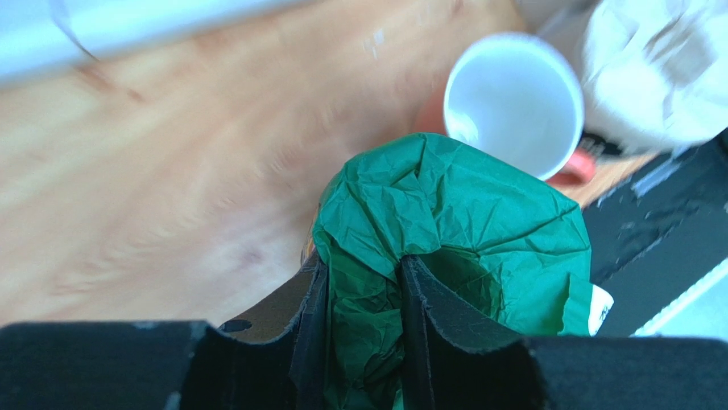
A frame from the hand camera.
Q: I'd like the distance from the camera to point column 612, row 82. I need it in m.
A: roughly 0.202 m
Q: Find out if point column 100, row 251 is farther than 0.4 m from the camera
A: no
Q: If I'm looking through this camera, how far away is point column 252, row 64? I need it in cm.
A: roughly 27.8 cm
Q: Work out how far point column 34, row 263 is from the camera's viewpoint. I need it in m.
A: roughly 0.251 m
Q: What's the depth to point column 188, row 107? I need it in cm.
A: roughly 27.0 cm
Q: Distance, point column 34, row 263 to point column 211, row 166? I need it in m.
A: roughly 0.134 m
